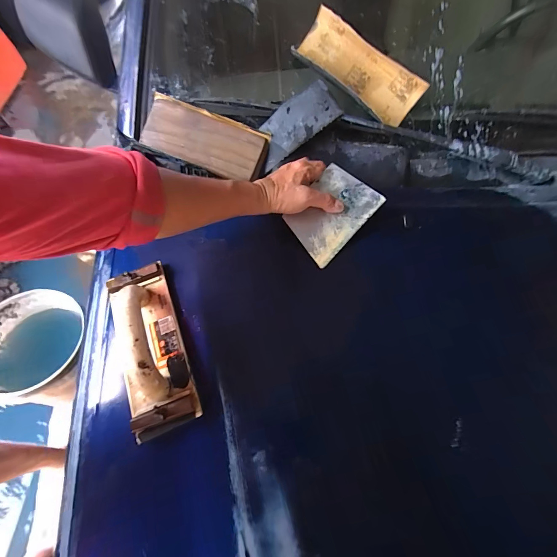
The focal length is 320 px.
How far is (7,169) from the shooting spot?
235 millimetres

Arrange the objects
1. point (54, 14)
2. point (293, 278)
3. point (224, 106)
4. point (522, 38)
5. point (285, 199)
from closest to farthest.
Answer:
point (285, 199) < point (293, 278) < point (224, 106) < point (54, 14) < point (522, 38)

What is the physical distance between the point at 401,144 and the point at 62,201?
587 mm

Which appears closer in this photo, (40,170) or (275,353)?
(40,170)

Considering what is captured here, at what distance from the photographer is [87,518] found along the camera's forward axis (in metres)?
0.602

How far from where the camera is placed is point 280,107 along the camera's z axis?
58.3 centimetres

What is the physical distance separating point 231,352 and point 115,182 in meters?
0.330

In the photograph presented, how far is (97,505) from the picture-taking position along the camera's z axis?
616 mm

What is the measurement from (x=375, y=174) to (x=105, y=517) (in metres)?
0.849

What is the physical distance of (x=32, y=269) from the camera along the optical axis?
6.765ft

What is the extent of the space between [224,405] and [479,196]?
549mm

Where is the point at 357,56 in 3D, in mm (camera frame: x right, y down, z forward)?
(149, -420, 603)

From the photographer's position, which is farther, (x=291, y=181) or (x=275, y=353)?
(x=275, y=353)

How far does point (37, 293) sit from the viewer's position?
3.294 feet

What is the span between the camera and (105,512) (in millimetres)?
619

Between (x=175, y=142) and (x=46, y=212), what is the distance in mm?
403

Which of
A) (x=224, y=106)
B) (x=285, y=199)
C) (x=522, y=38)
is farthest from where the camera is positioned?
(x=522, y=38)

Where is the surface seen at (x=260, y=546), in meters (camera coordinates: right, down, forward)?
(-0.019, 0.283, 0.336)

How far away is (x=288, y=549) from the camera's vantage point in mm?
333

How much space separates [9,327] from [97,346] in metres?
0.803

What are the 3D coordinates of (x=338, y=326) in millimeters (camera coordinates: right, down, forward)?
(103, 82, 549)

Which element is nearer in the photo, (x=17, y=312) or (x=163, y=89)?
(x=163, y=89)

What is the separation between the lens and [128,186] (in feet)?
1.012
